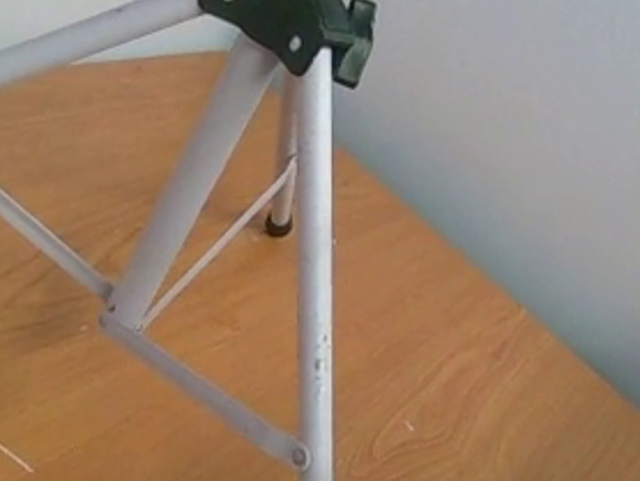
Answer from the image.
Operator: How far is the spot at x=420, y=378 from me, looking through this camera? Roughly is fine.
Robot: Approximately 625 millimeters
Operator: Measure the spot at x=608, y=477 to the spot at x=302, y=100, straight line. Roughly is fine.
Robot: Approximately 437 millimeters
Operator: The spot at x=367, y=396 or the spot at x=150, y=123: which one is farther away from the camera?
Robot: The spot at x=150, y=123
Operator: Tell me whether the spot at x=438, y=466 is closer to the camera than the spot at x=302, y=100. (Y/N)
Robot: N
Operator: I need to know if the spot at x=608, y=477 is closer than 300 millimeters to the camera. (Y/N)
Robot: N
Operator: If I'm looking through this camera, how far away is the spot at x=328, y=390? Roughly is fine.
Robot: Approximately 339 millimeters
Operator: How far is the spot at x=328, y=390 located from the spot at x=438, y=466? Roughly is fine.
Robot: Approximately 250 millimeters
